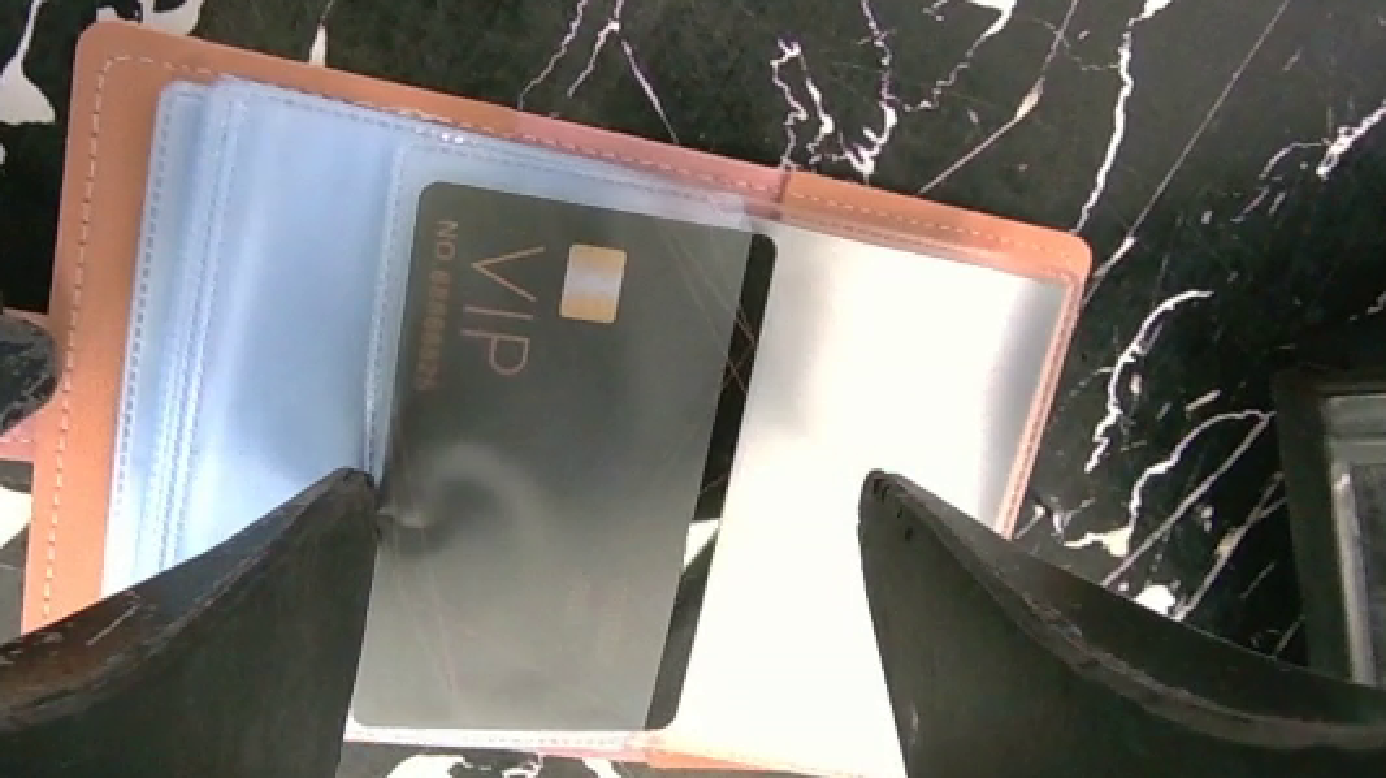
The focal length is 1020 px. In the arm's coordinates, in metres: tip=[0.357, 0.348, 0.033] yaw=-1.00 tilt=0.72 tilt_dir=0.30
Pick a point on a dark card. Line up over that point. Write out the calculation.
Dark card: at (575, 336)
Going straight down, the gripper lands at: (611, 490)
Gap right in the picture ≈ -0.005 m
Gap up in the picture ≈ 0.025 m
Picture right, in the arm's axes = (cos(yaw), sin(yaw)) = (cos(-1.00), sin(-1.00)) = (0.540, -0.841)
Picture up, in the arm's axes = (-sin(yaw), cos(yaw)) = (0.841, 0.540)
Move = gap right * picture right + gap up * picture up = -0.005 * (0.540, -0.841) + 0.025 * (0.841, 0.540) = (0.018, 0.018) m
Goal = tip + move = (0.357, 0.348) + (0.018, 0.018) = (0.375, 0.366) m
Distance to move = sqrt(0.018^2 + 0.018^2) = 0.025 m
Lined up before moving (within 0.02 m)? 0.025 >= 0.02, so no
